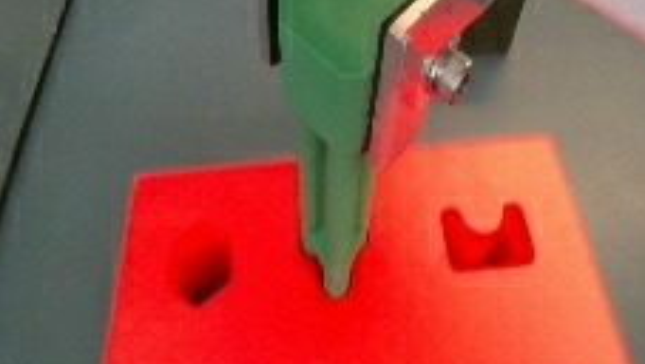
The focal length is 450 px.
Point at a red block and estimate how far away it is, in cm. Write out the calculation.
Location: (484, 359)
Opposite edges: (112, 336), (618, 336)
Size in pixels = 618 − 112 = 506 px
Real size ≈ 22.7 cm
Distance from the camera = focal length × real size ÷ size in pixels = 450 × 22.7 ÷ 506 = 20.2 cm
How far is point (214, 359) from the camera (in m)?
0.200
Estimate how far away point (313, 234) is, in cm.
19.7
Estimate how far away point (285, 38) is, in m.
0.130
